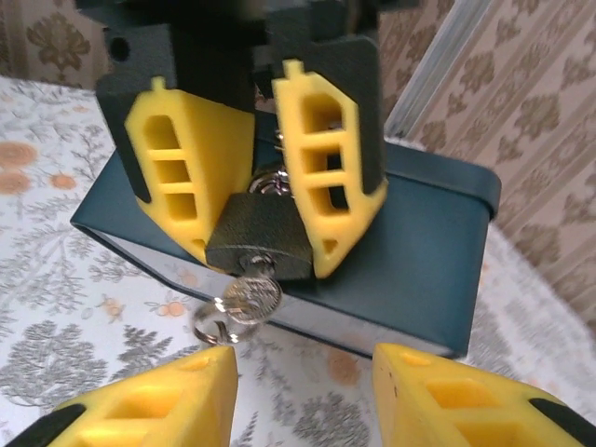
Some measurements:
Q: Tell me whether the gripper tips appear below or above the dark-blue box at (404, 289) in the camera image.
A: In the camera image, the gripper tips are below the dark-blue box at (404, 289).
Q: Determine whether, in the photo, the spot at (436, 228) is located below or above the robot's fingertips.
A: The spot at (436, 228) appears above the robot's fingertips in the photo.
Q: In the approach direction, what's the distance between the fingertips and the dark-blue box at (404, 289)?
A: 4.0 centimeters or so.
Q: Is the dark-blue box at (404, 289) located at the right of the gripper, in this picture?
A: Yes
